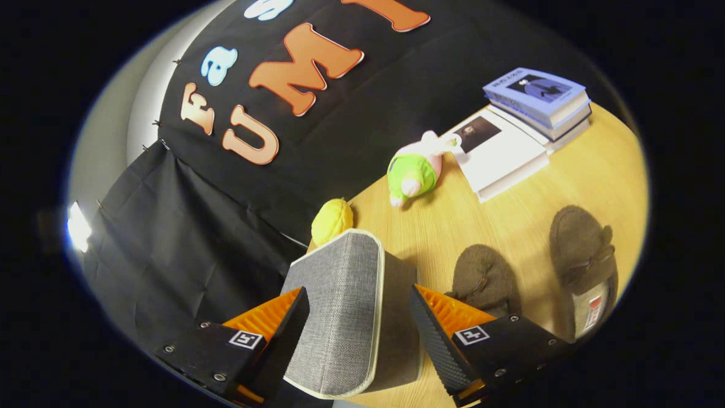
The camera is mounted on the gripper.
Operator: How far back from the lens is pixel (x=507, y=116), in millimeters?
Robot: 337 mm
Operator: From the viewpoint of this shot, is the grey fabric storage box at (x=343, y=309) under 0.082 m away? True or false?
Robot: false
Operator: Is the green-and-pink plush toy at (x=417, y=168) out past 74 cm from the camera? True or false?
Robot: false
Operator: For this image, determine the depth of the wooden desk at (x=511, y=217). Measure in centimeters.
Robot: 25.2 cm
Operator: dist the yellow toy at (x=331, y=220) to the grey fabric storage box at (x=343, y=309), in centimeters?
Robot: 42.7 cm
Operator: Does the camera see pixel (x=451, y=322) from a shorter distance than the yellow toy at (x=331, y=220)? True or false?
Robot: true
